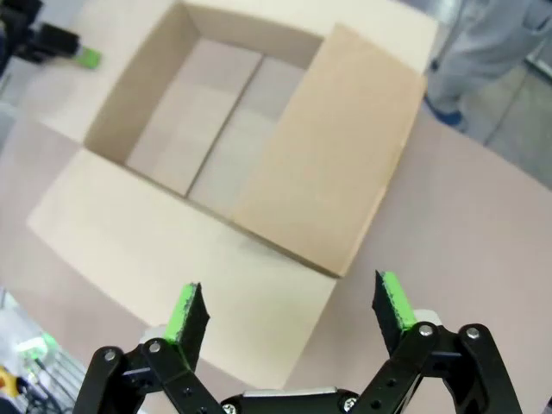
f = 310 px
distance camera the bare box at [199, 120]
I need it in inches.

Looks like 17.0 in.

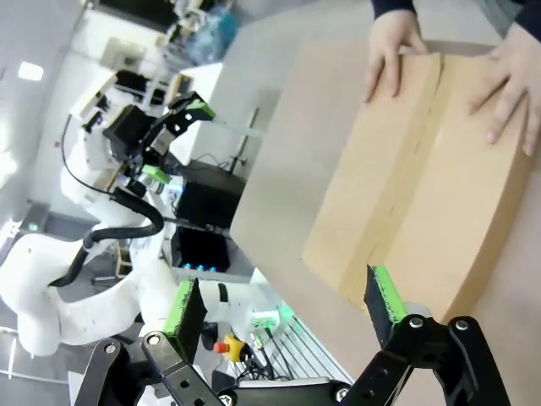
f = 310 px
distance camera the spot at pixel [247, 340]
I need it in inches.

Looks like 33.0 in.

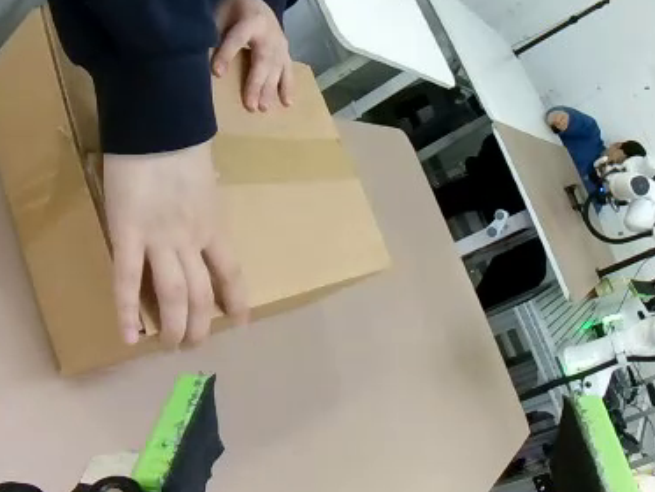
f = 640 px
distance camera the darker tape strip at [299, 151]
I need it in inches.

Looks like 23.9 in.

